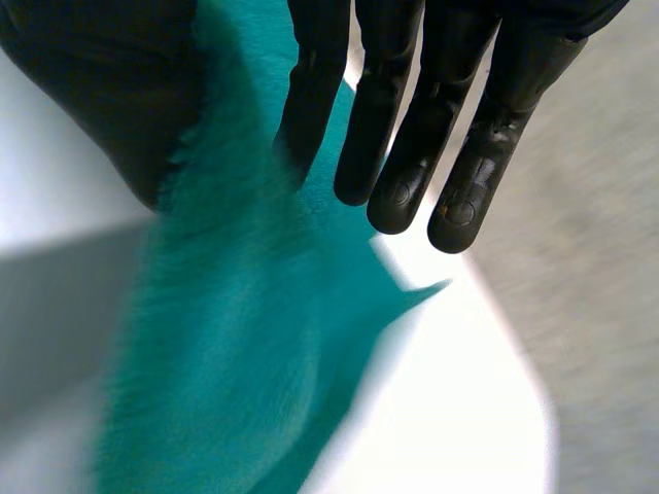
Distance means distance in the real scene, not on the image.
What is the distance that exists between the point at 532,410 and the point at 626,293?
0.208m

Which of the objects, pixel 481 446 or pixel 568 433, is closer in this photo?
pixel 481 446

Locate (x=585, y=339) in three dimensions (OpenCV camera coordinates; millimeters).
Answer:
(370, 136, 574)

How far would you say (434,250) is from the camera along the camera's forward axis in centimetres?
56.8

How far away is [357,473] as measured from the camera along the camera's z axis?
291mm

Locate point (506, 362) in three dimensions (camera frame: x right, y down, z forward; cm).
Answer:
(26.1, 17.3, 58.5)

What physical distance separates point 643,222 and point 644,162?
0.076 meters

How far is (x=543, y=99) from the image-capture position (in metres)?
0.528

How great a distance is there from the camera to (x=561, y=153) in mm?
533

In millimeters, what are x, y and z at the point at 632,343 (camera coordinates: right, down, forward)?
(417, 135, 545)

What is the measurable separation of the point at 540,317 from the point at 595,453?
225 mm

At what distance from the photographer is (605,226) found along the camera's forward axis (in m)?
0.528

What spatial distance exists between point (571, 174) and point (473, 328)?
0.798 feet

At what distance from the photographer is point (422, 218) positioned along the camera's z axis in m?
0.573

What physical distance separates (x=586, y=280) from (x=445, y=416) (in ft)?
1.006

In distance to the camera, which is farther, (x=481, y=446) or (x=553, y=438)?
(x=553, y=438)

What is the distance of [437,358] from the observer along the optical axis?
1.456 feet

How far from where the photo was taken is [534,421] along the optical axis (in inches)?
22.83

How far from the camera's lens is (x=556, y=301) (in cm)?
58.1

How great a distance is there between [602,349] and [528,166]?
0.915ft
